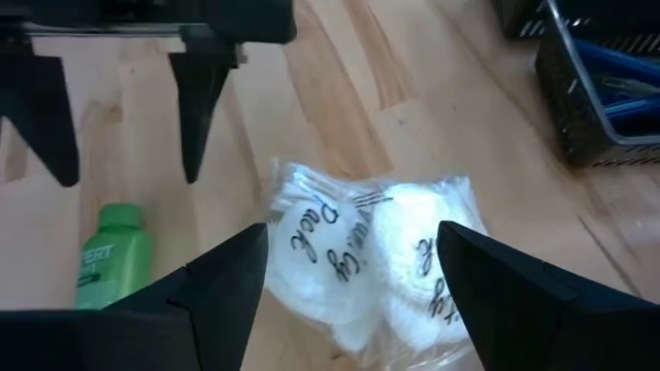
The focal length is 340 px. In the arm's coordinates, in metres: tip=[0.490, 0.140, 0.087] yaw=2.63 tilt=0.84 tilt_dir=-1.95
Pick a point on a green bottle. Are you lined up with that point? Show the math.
Green bottle: pixel (108, 257)
Where the gripper would land if it went straight down: (368, 276)
Error right in the picture ≈ -0.141 m
Error up in the picture ≈ 0.014 m
Picture right, in the arm's axes = (cos(yaw), sin(yaw)) = (cos(2.63), sin(2.63)) = (-0.872, 0.490)
Picture up, in the arm's axes = (-sin(yaw), cos(yaw)) = (-0.490, -0.872)
Move = error right · picture right + error up · picture up = -0.141 · (-0.872, 0.490) + 0.014 · (-0.490, -0.872) = (0.116, -0.081) m
Goal = tip + move = (0.490, 0.140) + (0.116, -0.081) = (0.606, 0.059) m
Distance to move = √(0.116² + (-0.081)²) = 0.141 m
Lined up (within 0.02 m)? 0.141 ≥ 0.02, so no
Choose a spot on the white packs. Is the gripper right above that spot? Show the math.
White packs: pixel (367, 257)
Where the gripper would land if it went straight down: (368, 276)
Error right in the picture ≈ 0.000 m
Error up in the picture ≈ 0.009 m
Picture right, in the arm's axes = (cos(yaw), sin(yaw)) = (cos(2.63), sin(2.63)) = (-0.872, 0.490)
Picture up, in the arm's axes = (-sin(yaw), cos(yaw)) = (-0.490, -0.872)
Move = error right · picture right + error up · picture up = 0.000 · (-0.872, 0.490) + 0.009 · (-0.490, -0.872) = (-0.004, -0.008) m
Goal = tip + move = (0.490, 0.140) + (-0.004, -0.008) = (0.486, 0.132) m
Distance to move = √((-0.004)² + (-0.008)²) = 0.009 m
Lined up (within 0.02 m)? 0.009 < 0.02, so yes
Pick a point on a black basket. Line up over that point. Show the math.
Black basket: pixel (604, 83)
Where the gripper would land if it went straight down: (368, 276)
Error right in the picture ≈ 0.160 m
Error up in the picture ≈ 0.124 m
Picture right, in the arm's axes = (cos(yaw), sin(yaw)) = (cos(2.63), sin(2.63)) = (-0.872, 0.490)
Picture up, in the arm's axes = (-sin(yaw), cos(yaw)) = (-0.490, -0.872)
Move = error right · picture right + error up · picture up = 0.160 · (-0.872, 0.490) + 0.124 · (-0.490, -0.872) = (-0.200, -0.030) m
Goal = tip + move = (0.490, 0.140) + (-0.200, -0.030) = (0.290, 0.110) m
Distance to move = √((-0.200)² + (-0.030)²) = 0.202 m
Already lined up (within 0.02 m)? 0.202 ≥ 0.02, so no
